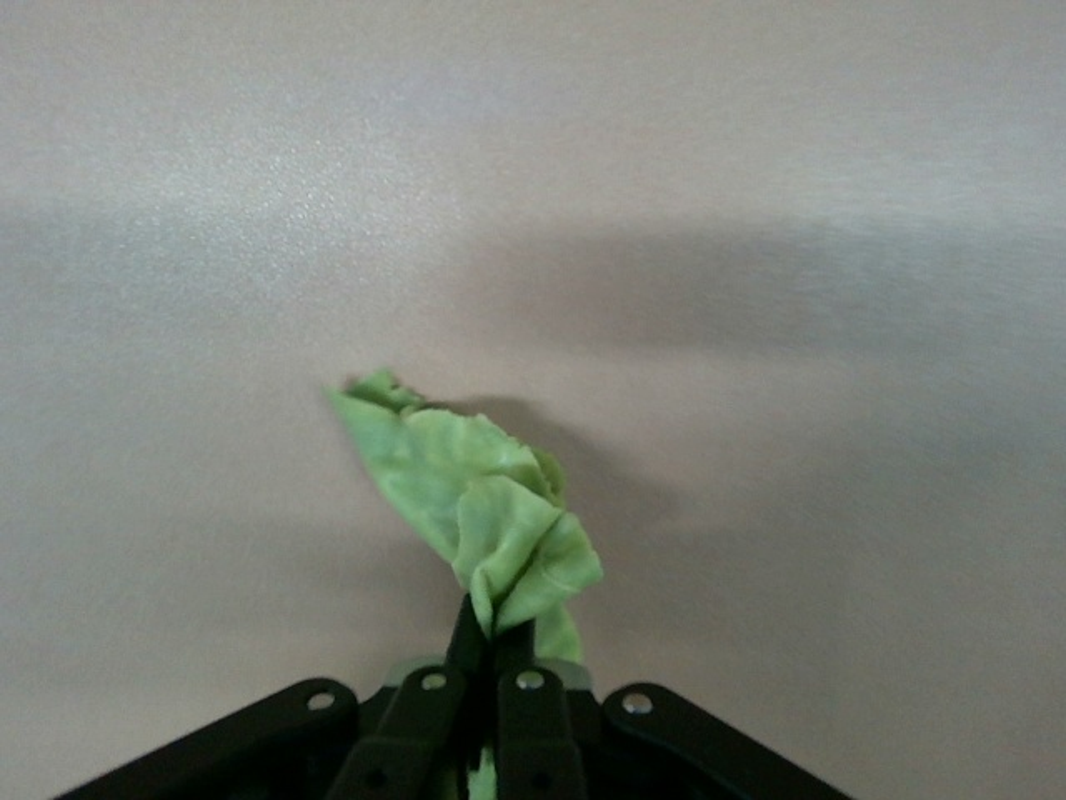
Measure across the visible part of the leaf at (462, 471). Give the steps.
True size ≈ 7.9 cm
Opposite edges: (388, 372), (569, 613)
Size in pixels = sqrt((569 - 388)^2 + (613 - 372)^2) = 301 px
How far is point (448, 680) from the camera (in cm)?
11.9
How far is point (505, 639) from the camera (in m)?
0.139
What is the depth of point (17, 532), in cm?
18.7
